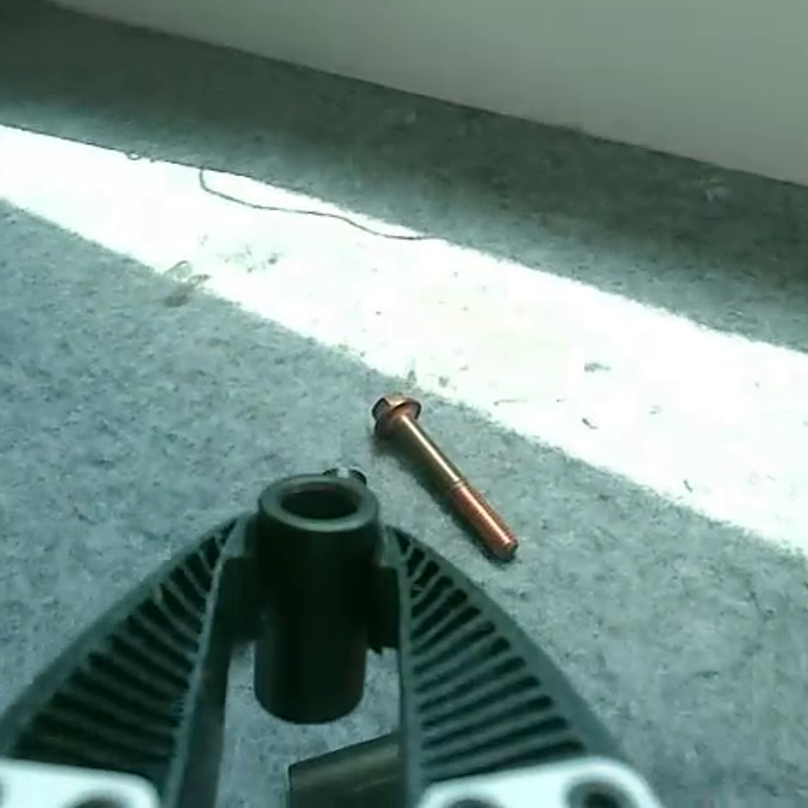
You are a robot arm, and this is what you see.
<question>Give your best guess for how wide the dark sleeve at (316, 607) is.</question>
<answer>0.02 m.</answer>
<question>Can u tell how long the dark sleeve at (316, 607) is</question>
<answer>0.04 m.</answer>
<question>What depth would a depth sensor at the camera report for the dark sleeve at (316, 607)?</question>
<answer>0.11 m.</answer>
